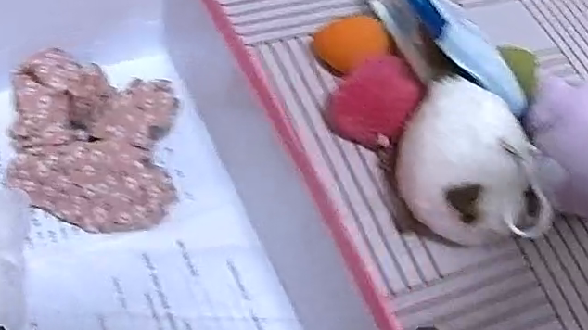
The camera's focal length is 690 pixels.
> Picture the camera frozen in place: which way must the pink box at (x=134, y=298) move to reach the horizontal centre of the image?
Right
> To be placed on the pink floral scrunchie at (x=95, y=142), does the pink box at (x=134, y=298) have to go down or up in the frame?
Up
> Would the pink floral scrunchie at (x=95, y=142) be narrow enough to fit between fingers spread 200 millimeters apart?
Yes
